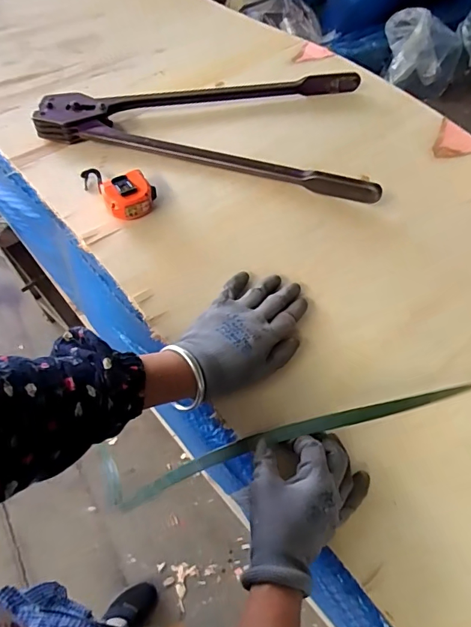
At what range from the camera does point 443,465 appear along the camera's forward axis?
0.464 m

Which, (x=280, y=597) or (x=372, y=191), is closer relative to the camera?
(x=280, y=597)

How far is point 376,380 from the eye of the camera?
0.502 meters

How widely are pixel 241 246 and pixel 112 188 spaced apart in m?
0.182

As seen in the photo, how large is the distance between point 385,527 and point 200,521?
1062mm

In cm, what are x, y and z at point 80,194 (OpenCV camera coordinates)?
(-21.3, -16.4, 60.8)

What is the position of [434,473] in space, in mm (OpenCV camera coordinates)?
(206, 166, 461)

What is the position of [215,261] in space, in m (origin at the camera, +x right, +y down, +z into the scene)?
(-0.024, -0.064, 0.544)

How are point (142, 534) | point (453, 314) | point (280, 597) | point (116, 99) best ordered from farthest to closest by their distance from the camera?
1. point (142, 534)
2. point (116, 99)
3. point (453, 314)
4. point (280, 597)

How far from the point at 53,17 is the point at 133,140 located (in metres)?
0.543

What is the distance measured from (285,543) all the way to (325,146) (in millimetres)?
588

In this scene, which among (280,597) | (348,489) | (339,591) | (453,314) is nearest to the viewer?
(280,597)

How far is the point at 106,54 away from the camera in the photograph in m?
0.854

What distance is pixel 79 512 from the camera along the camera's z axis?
1.374 metres

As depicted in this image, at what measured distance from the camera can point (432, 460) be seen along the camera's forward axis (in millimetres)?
466

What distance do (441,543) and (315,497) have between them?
157mm

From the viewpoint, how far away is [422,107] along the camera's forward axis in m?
0.766

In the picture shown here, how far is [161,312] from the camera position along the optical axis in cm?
51.0

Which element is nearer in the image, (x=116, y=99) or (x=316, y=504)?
(x=316, y=504)

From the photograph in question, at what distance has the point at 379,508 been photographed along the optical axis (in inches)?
17.49

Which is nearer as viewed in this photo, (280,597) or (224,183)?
(280,597)

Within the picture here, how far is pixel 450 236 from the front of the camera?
0.630 metres

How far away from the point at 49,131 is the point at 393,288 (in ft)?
1.806
